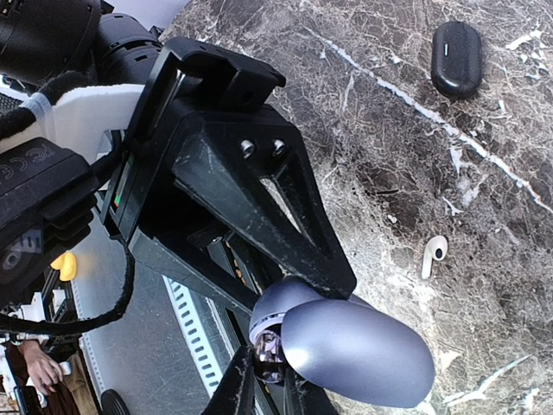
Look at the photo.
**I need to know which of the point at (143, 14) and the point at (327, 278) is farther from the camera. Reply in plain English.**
Ranking the point at (143, 14) and the point at (327, 278) by depth, the farther comes out as the point at (143, 14).

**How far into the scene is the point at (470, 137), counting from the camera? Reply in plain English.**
The camera is separated from the point at (470, 137) by 174 mm.

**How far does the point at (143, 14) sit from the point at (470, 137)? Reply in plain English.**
From the point at (470, 137) to the point at (143, 14) it is 560 mm.

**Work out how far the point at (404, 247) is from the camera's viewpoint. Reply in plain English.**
As far as I can tell, the point at (404, 247) is 197 mm from the camera.

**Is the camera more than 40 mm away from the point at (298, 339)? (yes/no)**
yes

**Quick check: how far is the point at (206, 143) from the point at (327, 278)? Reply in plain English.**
The 3D distance between the point at (206, 143) and the point at (327, 278) comes to 58 mm.

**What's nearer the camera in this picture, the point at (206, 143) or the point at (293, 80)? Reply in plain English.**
Of the point at (206, 143) and the point at (293, 80), the camera is closer to the point at (206, 143).

